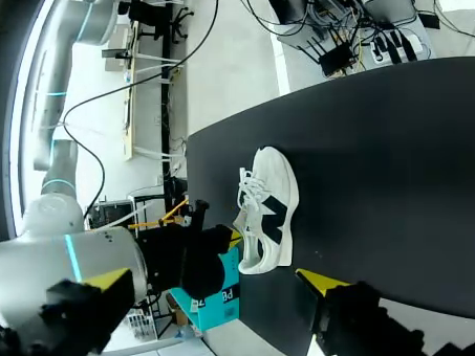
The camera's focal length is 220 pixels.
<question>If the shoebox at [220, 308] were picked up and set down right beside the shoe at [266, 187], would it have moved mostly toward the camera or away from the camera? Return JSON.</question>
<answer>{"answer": "toward the camera"}</answer>
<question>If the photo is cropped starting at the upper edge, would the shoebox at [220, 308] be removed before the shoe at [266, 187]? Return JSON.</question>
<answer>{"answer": "no"}</answer>
